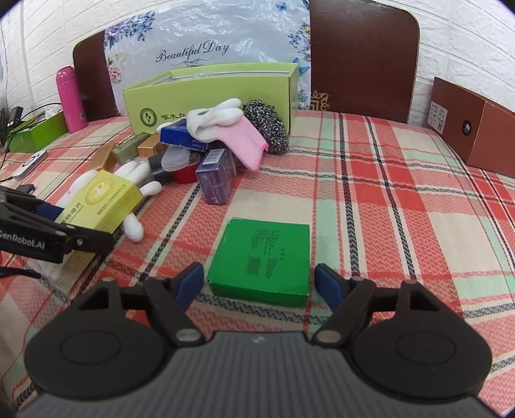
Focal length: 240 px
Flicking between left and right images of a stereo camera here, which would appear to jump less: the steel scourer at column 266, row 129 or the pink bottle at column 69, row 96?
the pink bottle

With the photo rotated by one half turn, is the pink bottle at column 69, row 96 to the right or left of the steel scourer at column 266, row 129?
right

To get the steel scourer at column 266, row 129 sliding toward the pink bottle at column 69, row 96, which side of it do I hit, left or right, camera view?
right

